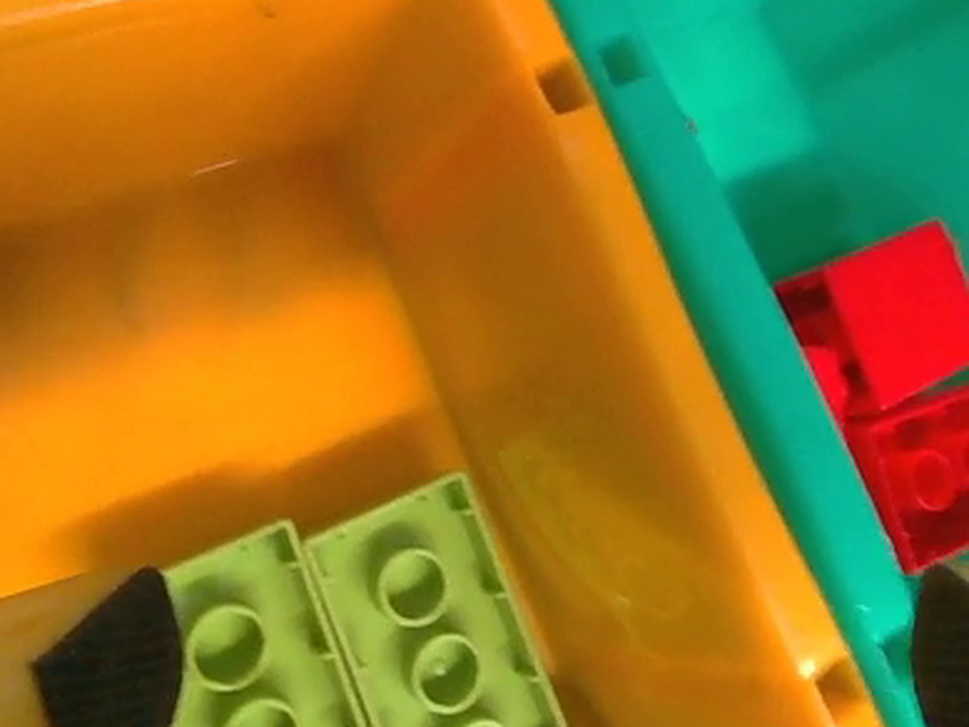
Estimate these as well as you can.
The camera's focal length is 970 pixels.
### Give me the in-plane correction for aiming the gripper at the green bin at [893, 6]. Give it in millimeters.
right: 79, up: 29

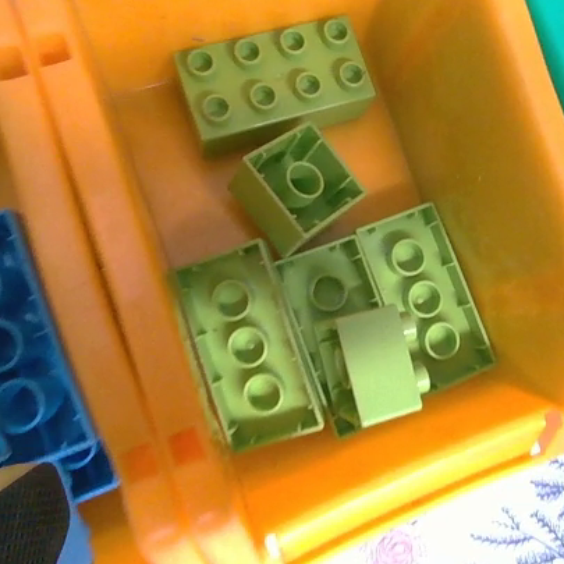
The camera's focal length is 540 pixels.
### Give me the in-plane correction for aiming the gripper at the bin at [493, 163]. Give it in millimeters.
right: 51, up: 35

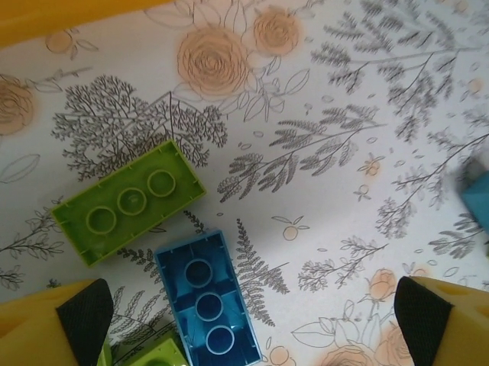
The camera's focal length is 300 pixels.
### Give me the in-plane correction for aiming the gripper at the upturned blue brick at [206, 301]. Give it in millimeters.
left: 20, down: 36

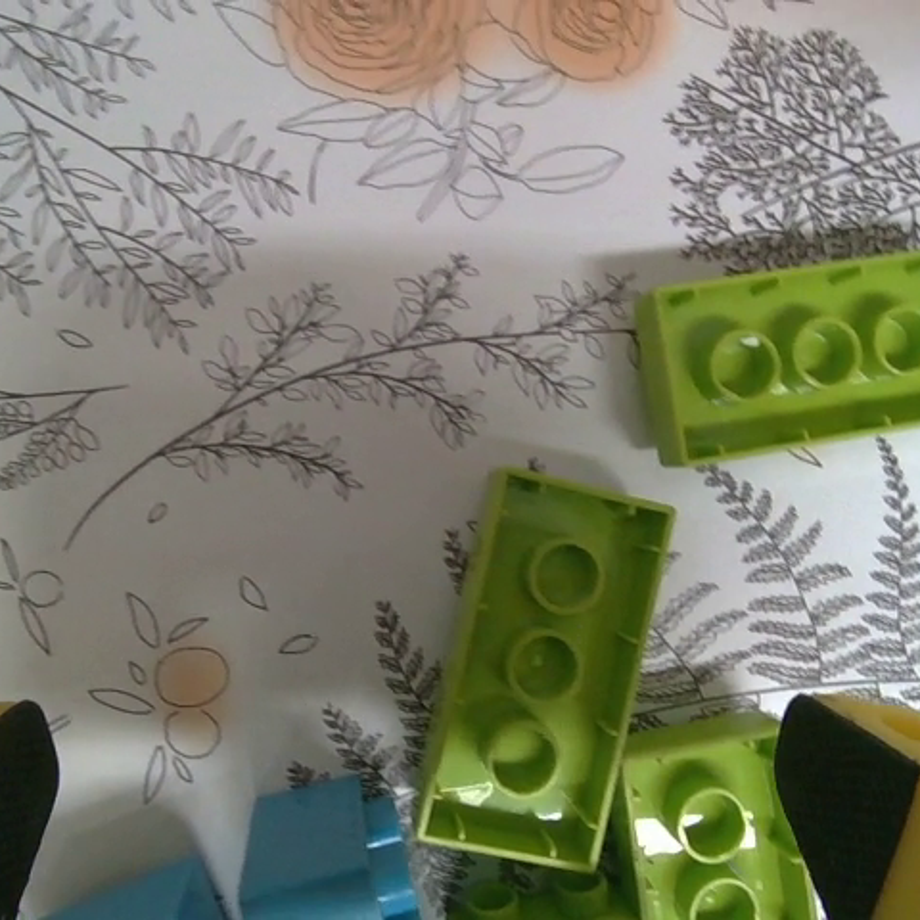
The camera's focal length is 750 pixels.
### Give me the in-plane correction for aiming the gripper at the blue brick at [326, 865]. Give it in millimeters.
left: 12, down: 27

